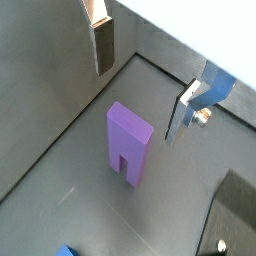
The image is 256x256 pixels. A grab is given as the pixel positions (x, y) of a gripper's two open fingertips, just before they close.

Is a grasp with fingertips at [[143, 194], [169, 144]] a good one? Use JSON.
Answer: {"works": false, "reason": "slips"}

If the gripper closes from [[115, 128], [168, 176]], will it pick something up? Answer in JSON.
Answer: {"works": false, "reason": "finger_hits_object"}

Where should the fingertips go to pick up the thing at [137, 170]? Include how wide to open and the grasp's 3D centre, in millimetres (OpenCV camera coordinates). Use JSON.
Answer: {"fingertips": [[102, 142], [154, 143]], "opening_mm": 65, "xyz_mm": [5, 14, 199]}

